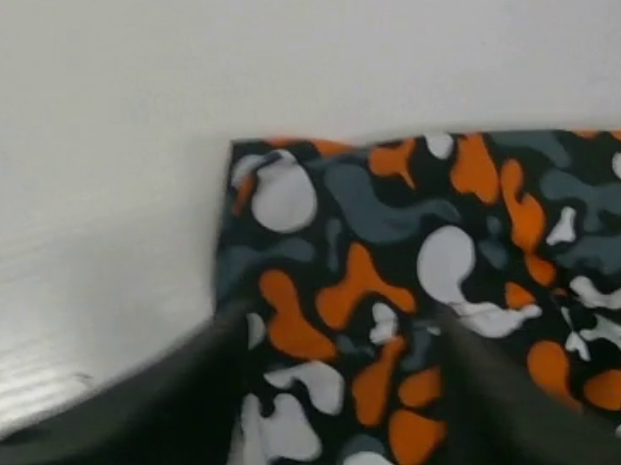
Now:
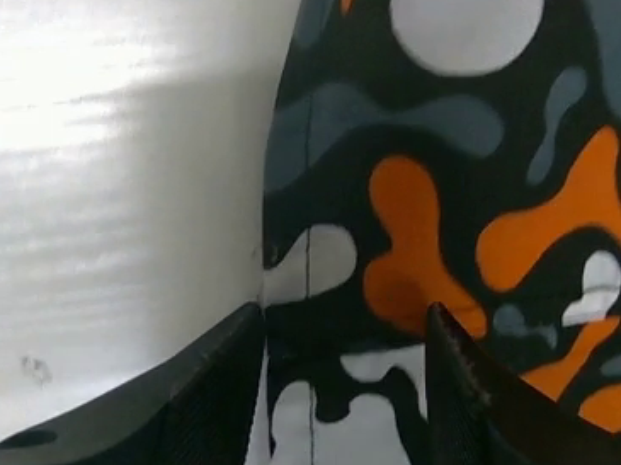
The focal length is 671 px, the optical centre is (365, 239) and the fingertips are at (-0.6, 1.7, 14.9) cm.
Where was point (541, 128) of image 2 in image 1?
[328, 245]
